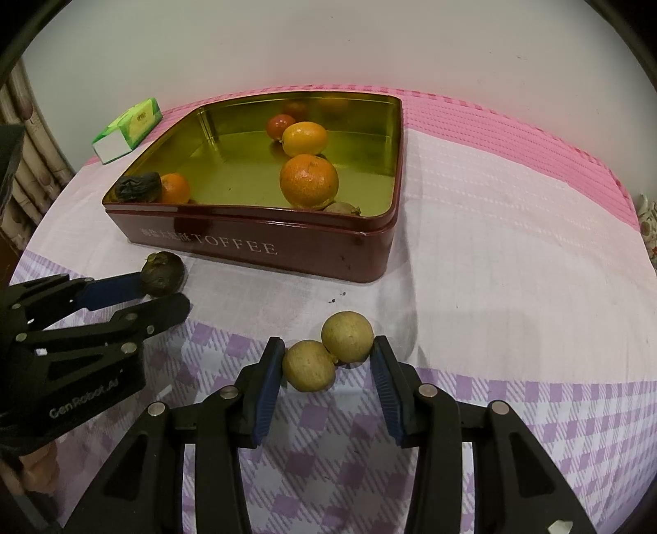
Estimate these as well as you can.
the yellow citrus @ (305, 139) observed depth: 0.189m
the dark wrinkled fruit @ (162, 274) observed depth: 0.140m
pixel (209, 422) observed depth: 0.061m
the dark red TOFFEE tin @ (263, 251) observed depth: 0.141m
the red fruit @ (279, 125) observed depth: 0.214m
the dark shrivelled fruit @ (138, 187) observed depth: 0.131m
